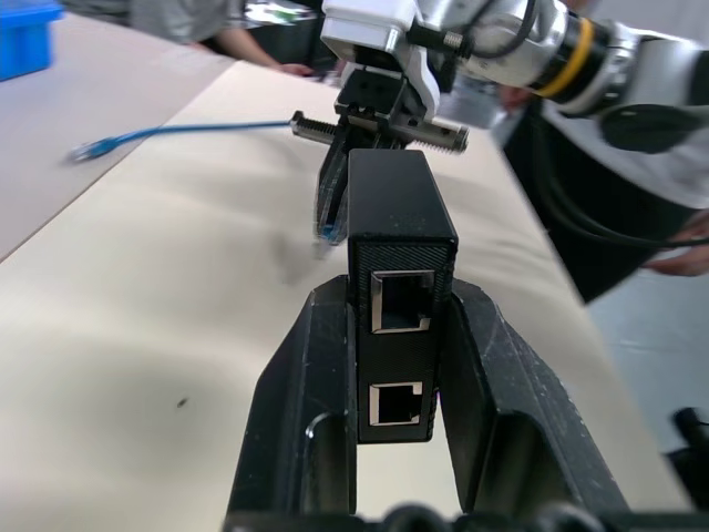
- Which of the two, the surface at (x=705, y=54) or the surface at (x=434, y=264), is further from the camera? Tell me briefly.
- The more distant is the surface at (x=705, y=54).
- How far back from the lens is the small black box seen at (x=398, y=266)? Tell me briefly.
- The camera is 77 millimeters from the small black box seen at (x=398, y=266).
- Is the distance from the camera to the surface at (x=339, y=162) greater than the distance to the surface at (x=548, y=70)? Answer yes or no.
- no
